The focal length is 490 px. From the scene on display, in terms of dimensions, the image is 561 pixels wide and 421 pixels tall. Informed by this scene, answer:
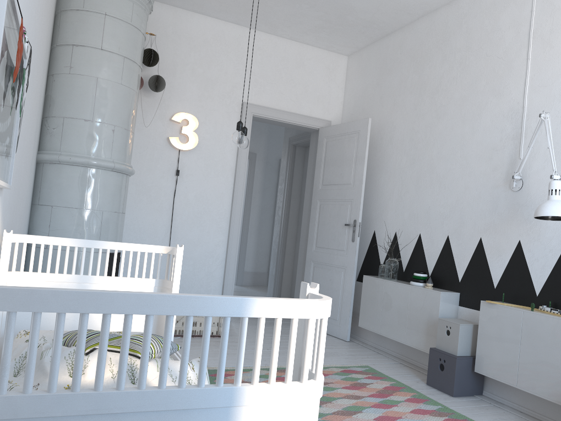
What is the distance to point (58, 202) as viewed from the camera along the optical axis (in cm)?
360

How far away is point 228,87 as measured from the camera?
4812 millimetres

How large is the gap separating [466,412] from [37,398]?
2.73 meters

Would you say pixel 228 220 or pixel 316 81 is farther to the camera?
pixel 316 81

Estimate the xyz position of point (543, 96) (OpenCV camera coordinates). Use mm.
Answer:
(1658, -723, 3087)

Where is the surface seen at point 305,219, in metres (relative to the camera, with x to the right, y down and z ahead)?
(0.27, 0.10, 5.29)

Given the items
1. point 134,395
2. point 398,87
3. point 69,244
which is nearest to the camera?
point 134,395

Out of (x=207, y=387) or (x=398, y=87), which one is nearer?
(x=207, y=387)

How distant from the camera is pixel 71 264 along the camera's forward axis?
3600 millimetres

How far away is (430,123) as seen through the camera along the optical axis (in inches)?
158

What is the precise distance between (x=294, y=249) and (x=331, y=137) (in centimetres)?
185

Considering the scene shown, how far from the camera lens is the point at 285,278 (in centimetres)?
624

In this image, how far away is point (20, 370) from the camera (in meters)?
1.38

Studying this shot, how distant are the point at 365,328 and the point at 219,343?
1271 mm

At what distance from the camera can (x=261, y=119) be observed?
16.4 ft

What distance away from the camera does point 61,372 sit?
1301 mm

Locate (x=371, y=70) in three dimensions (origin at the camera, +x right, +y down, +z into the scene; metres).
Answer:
(0.91, -1.41, 4.92)

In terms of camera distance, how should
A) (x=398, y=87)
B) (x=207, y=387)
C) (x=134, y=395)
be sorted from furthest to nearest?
(x=398, y=87) > (x=207, y=387) > (x=134, y=395)

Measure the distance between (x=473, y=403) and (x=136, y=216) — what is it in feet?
10.2

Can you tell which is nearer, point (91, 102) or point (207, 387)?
point (207, 387)

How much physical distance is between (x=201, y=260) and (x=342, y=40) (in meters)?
2.62

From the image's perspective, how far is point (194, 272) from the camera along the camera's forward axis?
4.68m

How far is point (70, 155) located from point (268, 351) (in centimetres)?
209
